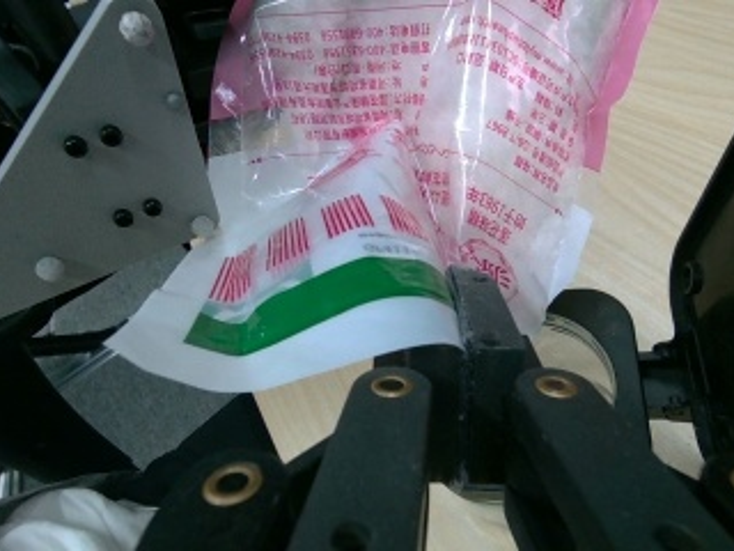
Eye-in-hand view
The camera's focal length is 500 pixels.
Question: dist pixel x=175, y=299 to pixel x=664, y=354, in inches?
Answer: 5.9 in or so.

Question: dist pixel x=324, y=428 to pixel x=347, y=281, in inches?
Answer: 7.5 in or so.

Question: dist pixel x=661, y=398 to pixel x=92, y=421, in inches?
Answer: 54.3 in or so.

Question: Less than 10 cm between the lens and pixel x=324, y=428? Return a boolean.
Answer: false

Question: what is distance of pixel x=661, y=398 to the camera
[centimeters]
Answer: Close to 15.2 cm.

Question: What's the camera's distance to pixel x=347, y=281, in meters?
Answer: Approximately 0.116 m.

